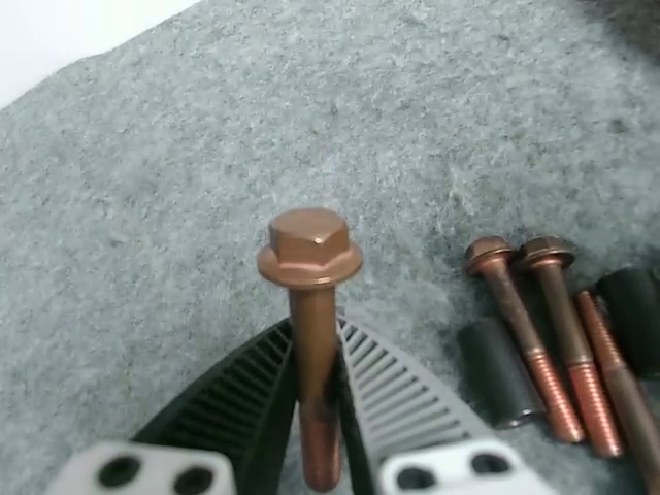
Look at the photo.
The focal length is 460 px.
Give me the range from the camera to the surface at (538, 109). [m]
0.211 metres.
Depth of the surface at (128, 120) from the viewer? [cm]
31.9 centimetres.
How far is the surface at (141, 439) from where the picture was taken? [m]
0.080 metres.
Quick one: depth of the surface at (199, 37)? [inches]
13.6 inches.
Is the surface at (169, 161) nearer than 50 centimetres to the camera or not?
Yes.
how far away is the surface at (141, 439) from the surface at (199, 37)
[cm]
33.3 centimetres.
